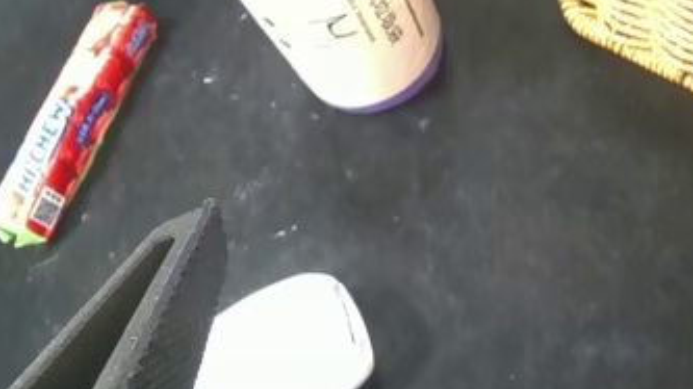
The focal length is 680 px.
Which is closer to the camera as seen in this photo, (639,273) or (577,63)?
(639,273)

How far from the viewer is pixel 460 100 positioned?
28.2 centimetres

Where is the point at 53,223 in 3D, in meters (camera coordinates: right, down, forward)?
(-0.136, 0.015, 0.333)

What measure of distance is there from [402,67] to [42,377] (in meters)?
0.211

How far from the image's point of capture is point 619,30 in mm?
252

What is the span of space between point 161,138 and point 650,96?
223mm

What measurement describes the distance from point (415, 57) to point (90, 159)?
0.173 meters

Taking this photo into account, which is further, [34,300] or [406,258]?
[34,300]

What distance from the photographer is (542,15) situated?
11.24 inches

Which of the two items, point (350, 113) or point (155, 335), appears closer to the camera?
point (155, 335)

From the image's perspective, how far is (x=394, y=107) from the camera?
0.294m

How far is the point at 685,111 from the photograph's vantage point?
24.0 cm

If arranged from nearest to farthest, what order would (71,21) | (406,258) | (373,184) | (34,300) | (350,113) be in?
(406,258), (373,184), (350,113), (34,300), (71,21)

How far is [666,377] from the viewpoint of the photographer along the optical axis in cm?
20.2

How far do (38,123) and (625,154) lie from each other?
269 millimetres

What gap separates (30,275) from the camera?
33.3 cm

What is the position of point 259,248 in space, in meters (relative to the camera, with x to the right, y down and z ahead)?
(-0.036, 0.023, 0.289)

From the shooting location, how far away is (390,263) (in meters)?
0.261

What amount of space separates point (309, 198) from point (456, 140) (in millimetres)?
67

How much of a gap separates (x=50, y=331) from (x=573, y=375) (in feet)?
0.751

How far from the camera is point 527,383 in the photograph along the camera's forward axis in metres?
0.219

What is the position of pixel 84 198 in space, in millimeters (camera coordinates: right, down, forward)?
(-125, 3, 343)

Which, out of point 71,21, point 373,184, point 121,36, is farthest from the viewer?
point 71,21
